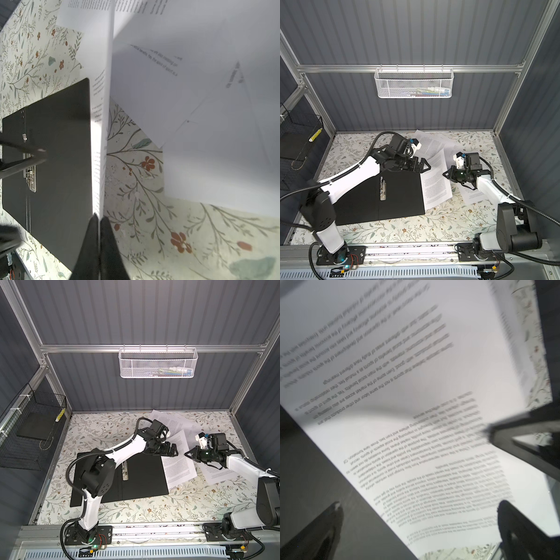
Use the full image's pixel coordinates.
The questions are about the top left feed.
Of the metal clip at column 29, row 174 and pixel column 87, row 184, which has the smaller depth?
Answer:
Pixel column 87, row 184.
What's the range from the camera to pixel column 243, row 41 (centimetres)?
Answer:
14.4 cm.
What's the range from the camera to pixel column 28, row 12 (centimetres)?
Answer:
35.5 cm.
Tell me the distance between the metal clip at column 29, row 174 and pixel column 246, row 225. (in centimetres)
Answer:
40.2 cm.
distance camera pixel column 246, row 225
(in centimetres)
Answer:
14.5 cm.
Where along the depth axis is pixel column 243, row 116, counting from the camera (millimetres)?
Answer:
145 mm.
